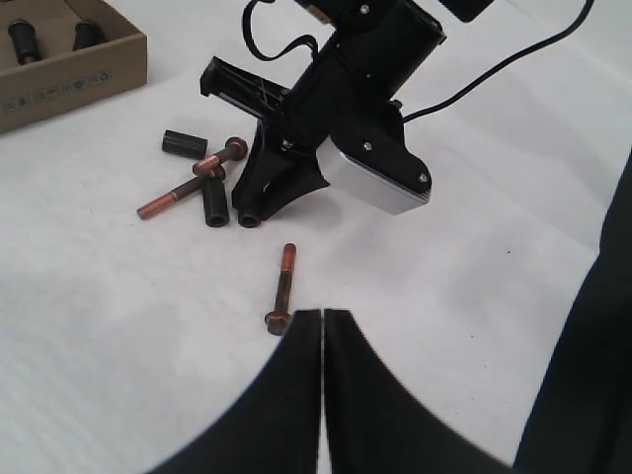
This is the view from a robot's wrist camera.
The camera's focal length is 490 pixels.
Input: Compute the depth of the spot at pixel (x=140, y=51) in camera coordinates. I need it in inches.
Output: about 16.5 inches
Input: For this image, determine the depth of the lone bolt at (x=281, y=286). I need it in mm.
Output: about 363 millimeters
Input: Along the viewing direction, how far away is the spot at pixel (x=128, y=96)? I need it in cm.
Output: about 44.1 centimeters
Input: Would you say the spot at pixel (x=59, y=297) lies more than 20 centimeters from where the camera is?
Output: yes
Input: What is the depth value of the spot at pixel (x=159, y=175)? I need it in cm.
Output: about 40.2 centimeters
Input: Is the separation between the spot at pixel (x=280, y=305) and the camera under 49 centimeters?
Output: yes
